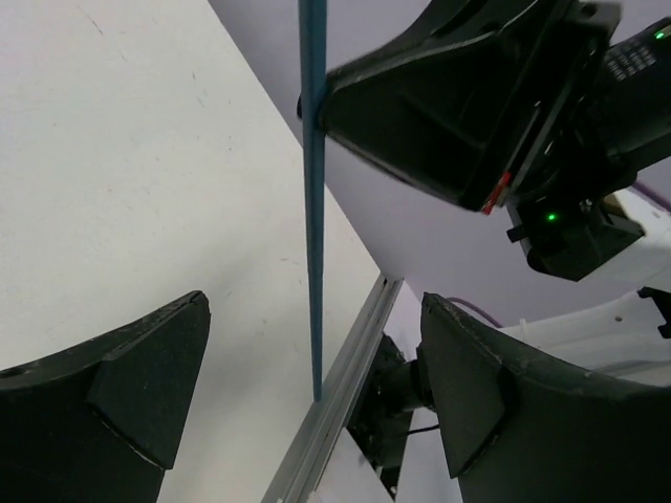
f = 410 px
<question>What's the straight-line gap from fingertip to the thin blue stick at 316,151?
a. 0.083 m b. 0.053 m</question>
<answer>b. 0.053 m</answer>
